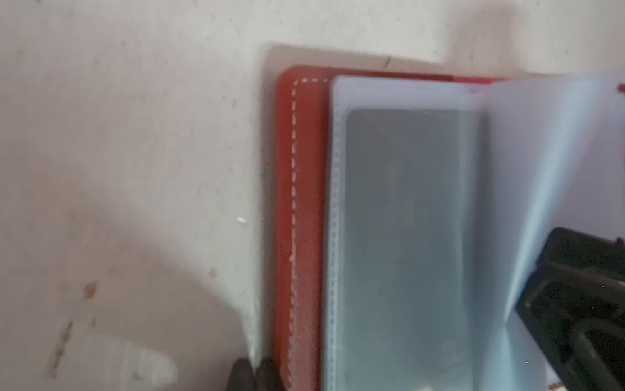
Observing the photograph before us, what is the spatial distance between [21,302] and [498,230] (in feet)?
0.39

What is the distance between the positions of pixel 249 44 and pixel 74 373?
72mm

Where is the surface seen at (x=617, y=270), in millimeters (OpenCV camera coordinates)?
(85, 19, 139)

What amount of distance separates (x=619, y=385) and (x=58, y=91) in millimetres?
137

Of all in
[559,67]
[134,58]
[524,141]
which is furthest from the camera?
[559,67]

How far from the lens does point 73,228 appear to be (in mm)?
76

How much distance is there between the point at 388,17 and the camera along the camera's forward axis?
10.9 cm

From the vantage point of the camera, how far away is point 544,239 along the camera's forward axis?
0.442ft

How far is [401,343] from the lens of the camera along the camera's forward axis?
0.12m

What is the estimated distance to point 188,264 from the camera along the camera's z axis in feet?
0.30

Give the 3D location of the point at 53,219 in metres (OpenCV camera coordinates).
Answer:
(-0.049, 0.004, 0.074)

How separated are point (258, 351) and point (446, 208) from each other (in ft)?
0.20

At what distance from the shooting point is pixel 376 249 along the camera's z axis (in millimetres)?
110

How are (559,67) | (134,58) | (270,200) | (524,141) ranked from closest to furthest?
(134,58) < (270,200) < (524,141) < (559,67)

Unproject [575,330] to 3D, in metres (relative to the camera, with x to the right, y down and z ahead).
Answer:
(0.063, 0.030, 0.118)

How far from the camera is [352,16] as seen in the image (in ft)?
0.34

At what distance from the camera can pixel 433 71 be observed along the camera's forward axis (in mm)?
121

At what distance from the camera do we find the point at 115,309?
8.3 centimetres

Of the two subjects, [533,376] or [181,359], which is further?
[533,376]

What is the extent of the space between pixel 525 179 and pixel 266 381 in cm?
8.5

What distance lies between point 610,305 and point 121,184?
0.384 feet

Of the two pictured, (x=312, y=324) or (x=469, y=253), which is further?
(x=469, y=253)

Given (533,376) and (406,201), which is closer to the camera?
(406,201)
